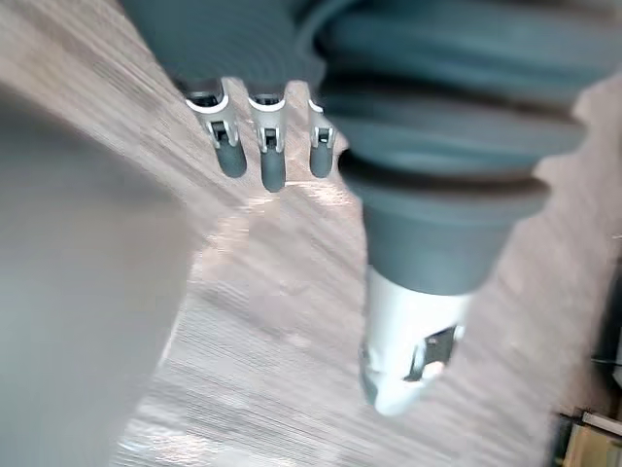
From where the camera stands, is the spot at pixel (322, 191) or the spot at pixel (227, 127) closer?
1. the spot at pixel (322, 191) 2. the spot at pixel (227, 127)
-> 2
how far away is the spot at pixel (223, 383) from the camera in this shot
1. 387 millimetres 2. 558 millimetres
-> 2
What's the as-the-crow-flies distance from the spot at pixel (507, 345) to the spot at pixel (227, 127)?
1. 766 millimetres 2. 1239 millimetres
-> 2
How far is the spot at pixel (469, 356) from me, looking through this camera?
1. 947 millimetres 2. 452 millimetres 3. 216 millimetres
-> 1
